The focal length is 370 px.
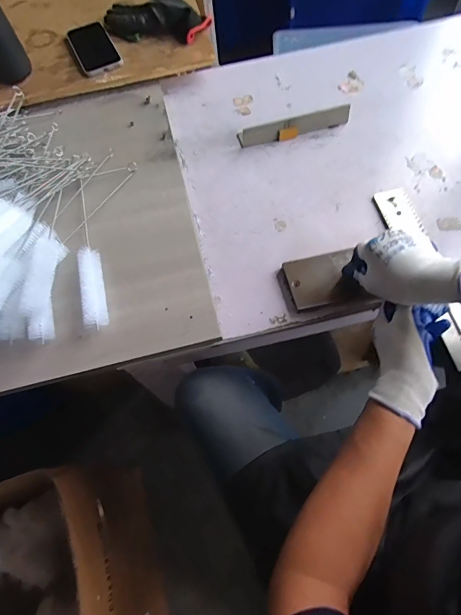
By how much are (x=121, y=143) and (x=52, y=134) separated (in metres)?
0.13

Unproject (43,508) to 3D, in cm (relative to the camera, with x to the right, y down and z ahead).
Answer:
(-45.4, 48.7, 90.7)

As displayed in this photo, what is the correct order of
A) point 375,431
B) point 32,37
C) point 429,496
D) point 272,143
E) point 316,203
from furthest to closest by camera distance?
point 32,37 > point 272,143 > point 316,203 > point 429,496 > point 375,431

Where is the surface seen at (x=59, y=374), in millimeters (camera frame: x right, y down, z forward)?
(-227, 89, 496)

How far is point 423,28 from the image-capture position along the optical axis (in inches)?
31.18

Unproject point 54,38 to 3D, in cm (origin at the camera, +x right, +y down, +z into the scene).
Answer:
(-37.4, -57.2, 79.5)

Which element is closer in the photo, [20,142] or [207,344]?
[207,344]

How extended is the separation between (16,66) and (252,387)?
0.75 metres

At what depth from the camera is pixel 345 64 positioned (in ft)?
2.47

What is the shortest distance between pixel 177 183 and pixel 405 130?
429 millimetres

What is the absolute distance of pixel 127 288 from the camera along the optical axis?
1.812ft

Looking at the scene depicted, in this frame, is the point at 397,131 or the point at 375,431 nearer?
the point at 375,431

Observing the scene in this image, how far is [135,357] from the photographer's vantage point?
499 millimetres

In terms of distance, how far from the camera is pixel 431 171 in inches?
24.96

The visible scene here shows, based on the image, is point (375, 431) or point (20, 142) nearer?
point (375, 431)

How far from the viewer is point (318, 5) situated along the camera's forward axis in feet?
5.27

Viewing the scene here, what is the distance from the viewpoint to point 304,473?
0.48 metres

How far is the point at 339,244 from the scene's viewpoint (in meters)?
0.57

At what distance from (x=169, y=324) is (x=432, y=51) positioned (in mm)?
762

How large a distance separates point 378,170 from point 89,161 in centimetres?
50.1

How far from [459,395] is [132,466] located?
741mm

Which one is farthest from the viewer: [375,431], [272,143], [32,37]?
[32,37]

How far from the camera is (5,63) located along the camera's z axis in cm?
70.4
